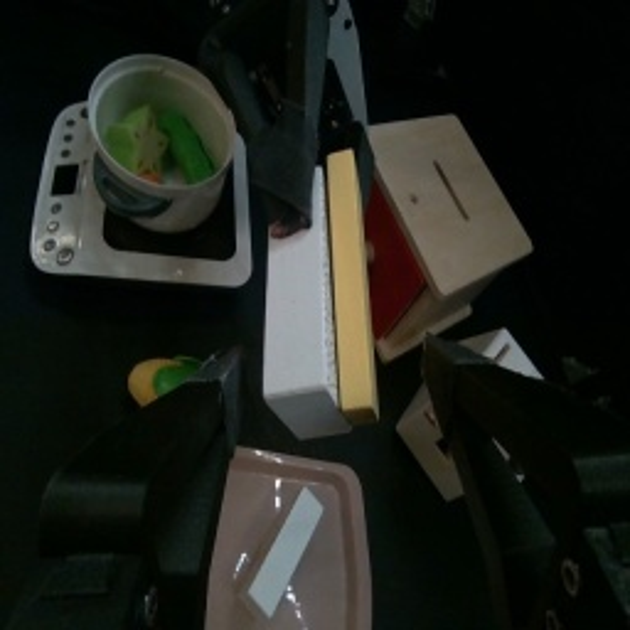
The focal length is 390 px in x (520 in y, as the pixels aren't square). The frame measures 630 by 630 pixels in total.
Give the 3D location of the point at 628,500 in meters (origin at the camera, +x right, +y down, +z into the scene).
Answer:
(0.059, 0.026, 0.072)

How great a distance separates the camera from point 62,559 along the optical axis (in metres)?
0.070

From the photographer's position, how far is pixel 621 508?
0.237 feet

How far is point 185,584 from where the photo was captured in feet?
0.329

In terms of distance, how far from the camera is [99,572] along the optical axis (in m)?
0.070

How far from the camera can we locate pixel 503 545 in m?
0.102

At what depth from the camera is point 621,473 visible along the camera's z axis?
73 millimetres

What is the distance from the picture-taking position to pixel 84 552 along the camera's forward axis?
0.230 feet

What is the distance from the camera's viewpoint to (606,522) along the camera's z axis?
0.238ft

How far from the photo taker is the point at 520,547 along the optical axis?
0.103 metres
